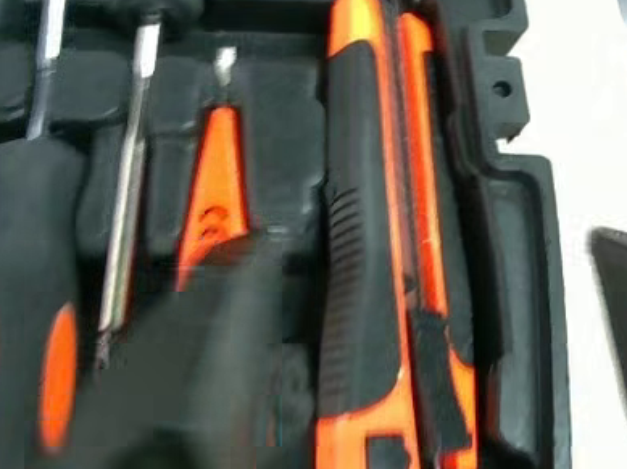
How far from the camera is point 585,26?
188 millimetres

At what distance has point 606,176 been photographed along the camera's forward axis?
171 mm

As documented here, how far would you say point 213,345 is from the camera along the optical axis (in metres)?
0.072

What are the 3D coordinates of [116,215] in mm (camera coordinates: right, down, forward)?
(-42, -4, 144)

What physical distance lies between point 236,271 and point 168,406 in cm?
2.4

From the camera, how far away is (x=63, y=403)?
0.427ft

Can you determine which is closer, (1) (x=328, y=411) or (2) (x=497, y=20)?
(1) (x=328, y=411)

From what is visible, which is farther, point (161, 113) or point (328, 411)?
point (161, 113)

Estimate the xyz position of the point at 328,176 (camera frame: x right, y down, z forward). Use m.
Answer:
(0.004, -0.013, 0.146)

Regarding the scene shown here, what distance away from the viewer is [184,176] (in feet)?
0.487

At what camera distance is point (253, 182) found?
0.479 ft

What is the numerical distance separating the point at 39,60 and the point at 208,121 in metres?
0.043

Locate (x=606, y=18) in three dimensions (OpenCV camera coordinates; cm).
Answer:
(9.3, -6.9, 19.0)

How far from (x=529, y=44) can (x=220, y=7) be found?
9.1cm

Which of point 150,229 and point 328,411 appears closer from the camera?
point 328,411

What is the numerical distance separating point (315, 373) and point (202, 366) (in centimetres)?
6.6

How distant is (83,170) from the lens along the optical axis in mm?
148

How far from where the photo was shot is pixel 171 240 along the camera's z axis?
146 mm

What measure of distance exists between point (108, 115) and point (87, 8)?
4.0 centimetres

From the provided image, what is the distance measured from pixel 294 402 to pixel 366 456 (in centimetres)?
2.0

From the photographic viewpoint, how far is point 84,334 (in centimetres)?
14.1
